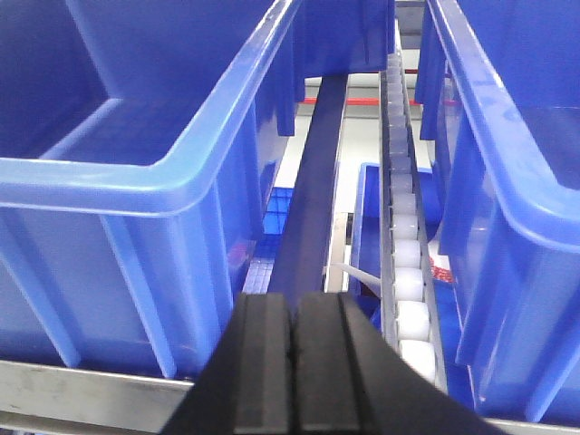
The estimated depth of the spot at (324, 227) from the camera is 397 mm.
Measured in 3D, the distance from the roller track @ (403, 236) to the spot at (324, 227) is 81 mm.
Measured point to point, the spot at (44, 215) and the spot at (545, 86) are 583 mm apart.
The camera is separated from the roller track @ (403, 236) by 424 mm.
